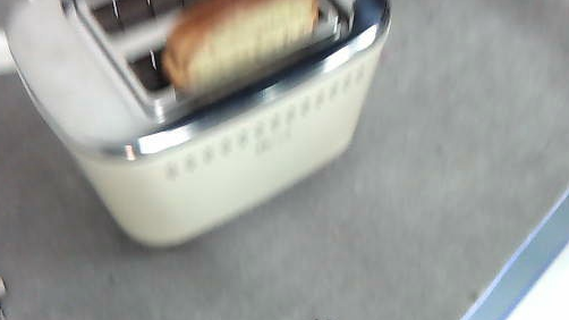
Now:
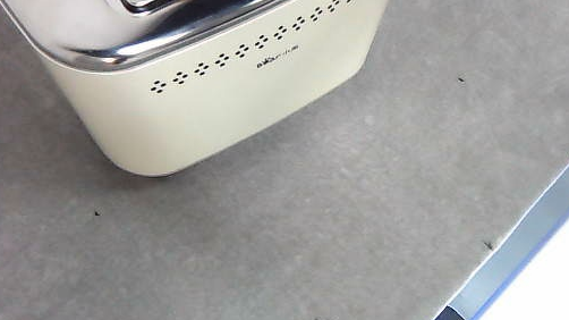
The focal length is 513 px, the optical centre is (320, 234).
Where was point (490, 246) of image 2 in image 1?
[474, 298]
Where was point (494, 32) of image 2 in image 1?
[467, 108]
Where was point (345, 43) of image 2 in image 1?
[331, 124]
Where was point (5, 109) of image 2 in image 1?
[32, 189]
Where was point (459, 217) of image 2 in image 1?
[444, 273]
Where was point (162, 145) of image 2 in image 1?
[173, 216]
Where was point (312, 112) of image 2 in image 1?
[306, 183]
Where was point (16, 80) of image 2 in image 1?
[42, 163]
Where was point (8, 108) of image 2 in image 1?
[35, 188]
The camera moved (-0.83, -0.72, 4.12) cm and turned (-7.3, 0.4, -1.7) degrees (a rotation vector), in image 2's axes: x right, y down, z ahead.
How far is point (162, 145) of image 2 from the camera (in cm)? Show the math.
Match in image 1: (173, 216)
Lens distortion: small
Without the rotation = (173, 216) rotated by (7.3, -0.4, 1.7) degrees = (169, 145)
Disparity in x = 169 − 162 = 7 px, too small to triangulate
Depth ≈ 36.0 cm
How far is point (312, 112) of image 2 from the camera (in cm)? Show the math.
Match in image 1: (306, 183)
Lens distortion: small
Without the rotation = (306, 183) rotated by (7.3, -0.4, 1.7) degrees = (305, 115)
Disparity in x = 305 − 312 = -7 px, too small to triangulate
Depth ≈ 46.6 cm
